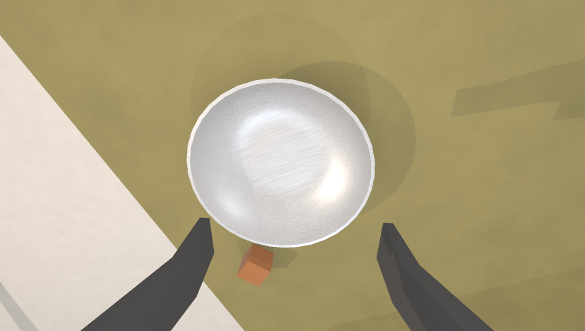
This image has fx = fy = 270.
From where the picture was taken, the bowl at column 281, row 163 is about 274 mm away.
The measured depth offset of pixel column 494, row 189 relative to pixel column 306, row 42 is 48 mm.
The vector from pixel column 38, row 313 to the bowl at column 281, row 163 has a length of 2002 mm.
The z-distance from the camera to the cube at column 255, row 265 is 303 mm.
